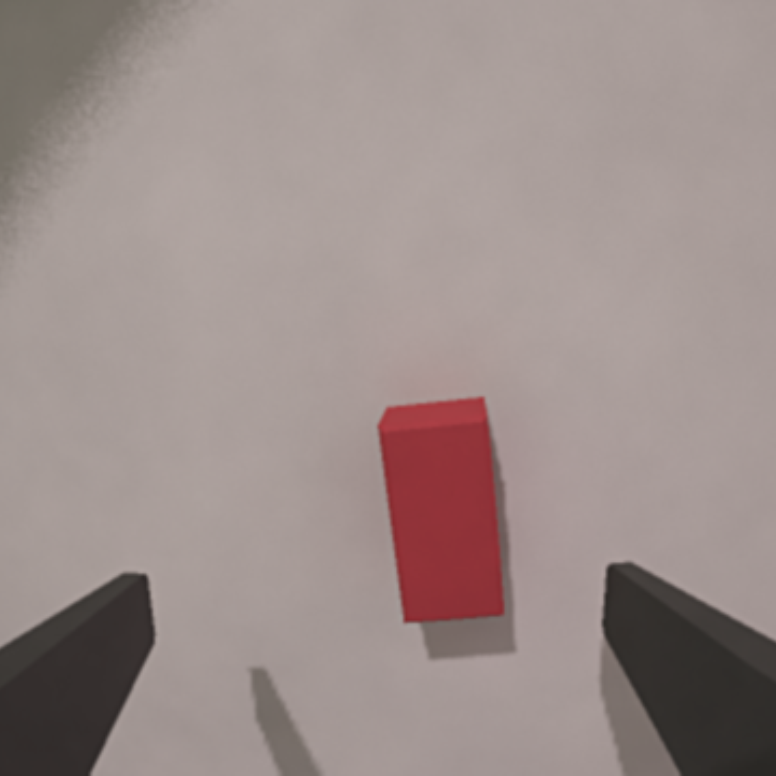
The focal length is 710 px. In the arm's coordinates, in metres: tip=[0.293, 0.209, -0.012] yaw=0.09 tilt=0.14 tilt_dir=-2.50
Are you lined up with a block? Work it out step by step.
Block: at (442, 509)
Going straight down, the gripper lands at: (395, 538)
Gap right in the picture ≈ 0.013 m
Gap up in the picture ≈ 0.017 m
Picture right, in the arm's axes = (cos(yaw), sin(yaw)) = (cos(0.09), sin(0.09)) = (0.996, 0.090)
Picture up, in the arm's axes = (-sin(yaw), cos(yaw)) = (-0.090, 0.996)
Move = gap right × picture right + gap up × picture up = 0.013 × (0.996, 0.090) + 0.017 × (-0.090, 0.996) = (0.011, 0.018) m
Goal = tip + move = (0.293, 0.209) + (0.011, 0.018) = (0.304, 0.227) m
Length of the move = √(0.011² + 0.018²) = 0.021 m
Lined up (within 0.02 m)? 0.021 ≥ 0.02, so no
